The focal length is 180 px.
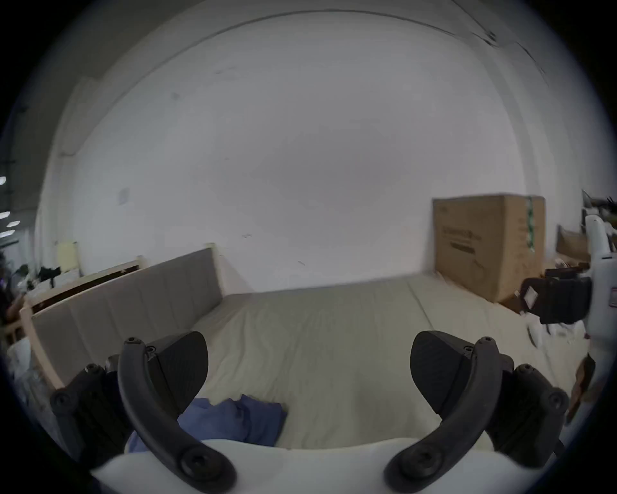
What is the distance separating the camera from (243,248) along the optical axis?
1.158 meters

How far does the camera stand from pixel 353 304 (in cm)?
82.5

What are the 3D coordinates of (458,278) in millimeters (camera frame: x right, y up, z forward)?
(881, -182, 833)

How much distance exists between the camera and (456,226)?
0.813 meters

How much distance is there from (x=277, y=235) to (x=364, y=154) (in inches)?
29.73

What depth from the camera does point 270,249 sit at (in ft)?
3.772

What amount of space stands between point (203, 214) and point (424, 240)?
1532 millimetres

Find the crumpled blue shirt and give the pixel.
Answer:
(230, 422)

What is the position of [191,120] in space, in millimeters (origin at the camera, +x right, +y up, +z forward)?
(-917, 995, 1003)

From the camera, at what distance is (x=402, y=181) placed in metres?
1.024

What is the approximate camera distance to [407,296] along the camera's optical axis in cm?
76.9

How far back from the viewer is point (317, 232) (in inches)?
43.96

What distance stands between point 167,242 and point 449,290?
1.877 metres

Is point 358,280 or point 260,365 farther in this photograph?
point 358,280

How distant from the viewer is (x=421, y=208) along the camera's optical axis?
41.29 inches

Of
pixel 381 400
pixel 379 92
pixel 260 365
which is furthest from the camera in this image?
pixel 379 92

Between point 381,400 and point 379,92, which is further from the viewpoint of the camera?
point 379,92

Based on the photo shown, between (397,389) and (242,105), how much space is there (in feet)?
5.435
